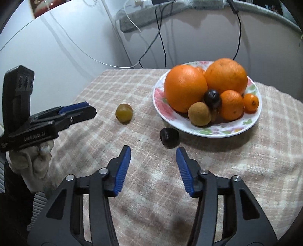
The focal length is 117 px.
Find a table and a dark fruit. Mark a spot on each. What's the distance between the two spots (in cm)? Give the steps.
Table: pixel (234, 162), depth ≈ 11.0 cm
Dark fruit: pixel (169, 137), depth ≈ 14.4 cm
Difference in the image plane ≈ 8.4 cm
Depth difference = 14.4 - 11.0 = 3.4 cm
Straight-line distance = sqrt(difference in the image plane^2 + depth difference^2) = sqrt(8.4^2 + 3.4^2) = 9.1 cm
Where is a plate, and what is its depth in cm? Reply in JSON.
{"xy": [160, 105], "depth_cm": 16.4}
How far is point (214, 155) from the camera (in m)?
0.126
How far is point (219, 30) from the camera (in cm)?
23.0
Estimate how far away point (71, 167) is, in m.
0.172
